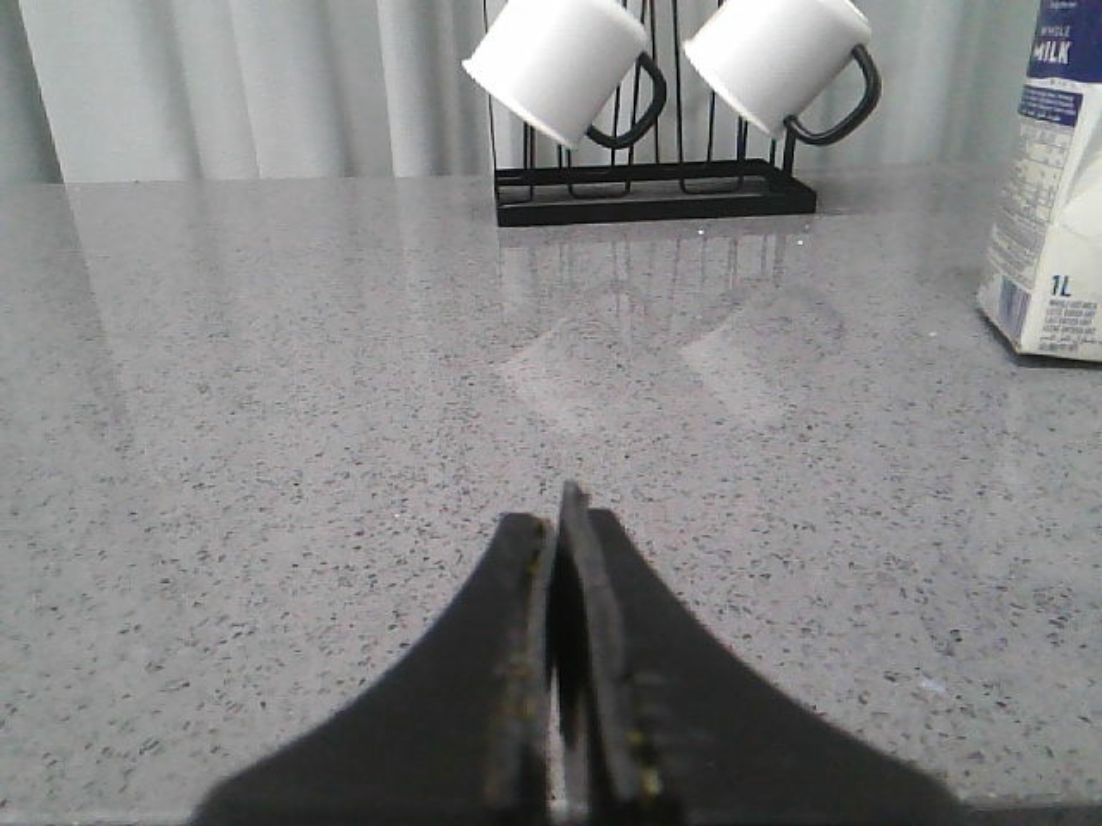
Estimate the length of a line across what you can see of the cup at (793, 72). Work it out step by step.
Real size ≈ 10.9 cm
Opposite edges: (699, 72), (877, 72)
Size in pixels = 877 − 699 = 178 px
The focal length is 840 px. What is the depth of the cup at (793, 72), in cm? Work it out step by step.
Depth = focal length × real size ÷ size in pixels = 840 × 10.9 ÷ 178 = 51.4 cm
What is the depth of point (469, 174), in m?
0.772
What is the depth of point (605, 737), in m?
0.070
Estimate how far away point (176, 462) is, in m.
0.304
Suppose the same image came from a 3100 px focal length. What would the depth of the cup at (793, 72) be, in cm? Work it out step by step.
Depth = focal length × real size ÷ size in pixels = 3100 × 10.9 ÷ 178 = 189.8 cm
